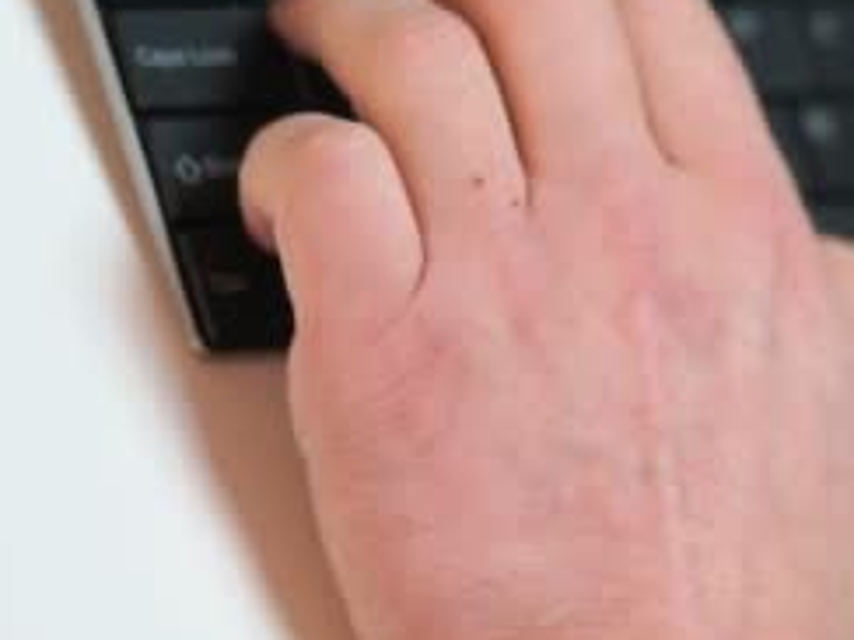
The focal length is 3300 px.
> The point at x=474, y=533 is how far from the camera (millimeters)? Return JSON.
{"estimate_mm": 547}
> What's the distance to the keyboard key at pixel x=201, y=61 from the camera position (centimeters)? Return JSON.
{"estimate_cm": 59.0}
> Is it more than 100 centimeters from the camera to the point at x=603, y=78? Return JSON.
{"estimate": false}
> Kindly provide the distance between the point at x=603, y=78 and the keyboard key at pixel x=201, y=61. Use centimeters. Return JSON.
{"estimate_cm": 7.2}
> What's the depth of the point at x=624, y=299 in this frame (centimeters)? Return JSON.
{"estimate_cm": 57.5}
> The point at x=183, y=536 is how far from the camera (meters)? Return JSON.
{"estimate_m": 0.570}
